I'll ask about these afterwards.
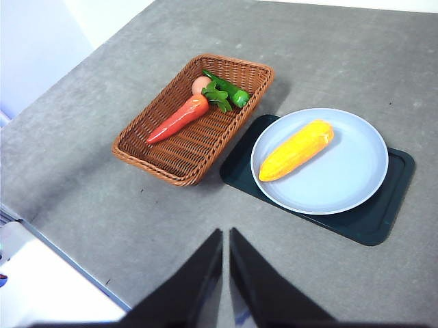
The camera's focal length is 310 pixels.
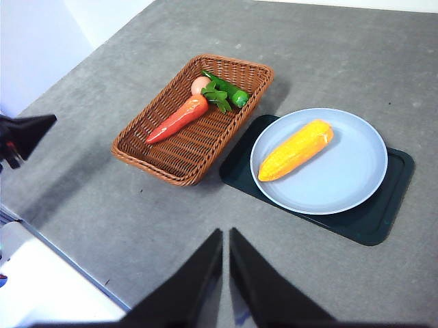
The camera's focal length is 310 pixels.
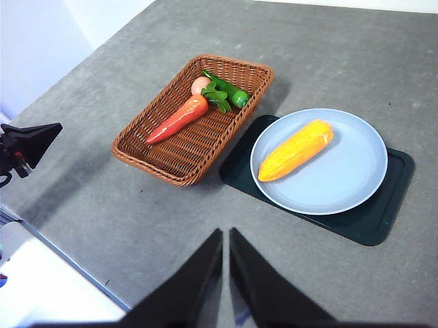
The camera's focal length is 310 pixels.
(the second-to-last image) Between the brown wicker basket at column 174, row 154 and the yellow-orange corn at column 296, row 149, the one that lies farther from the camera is the brown wicker basket.
